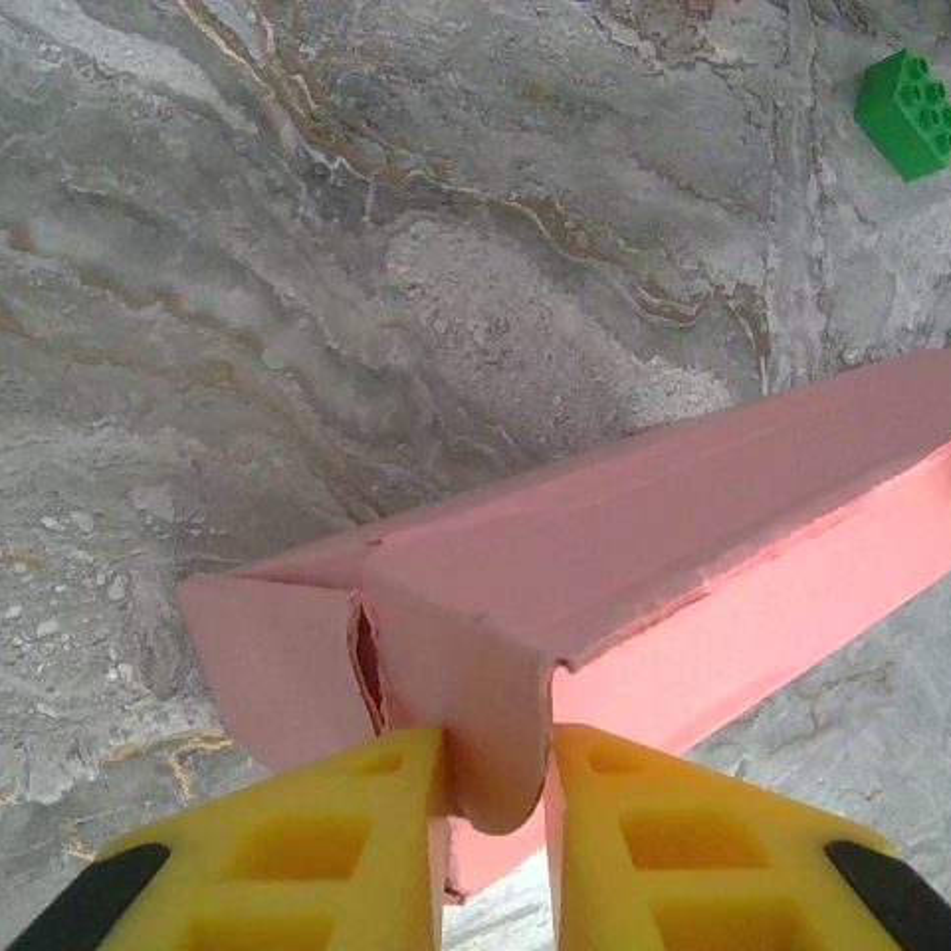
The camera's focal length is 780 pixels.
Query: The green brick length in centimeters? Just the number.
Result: 5.6
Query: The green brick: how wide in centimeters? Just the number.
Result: 4.0
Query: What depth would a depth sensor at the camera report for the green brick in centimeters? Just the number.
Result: 34.2
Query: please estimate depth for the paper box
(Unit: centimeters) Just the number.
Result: 9.0
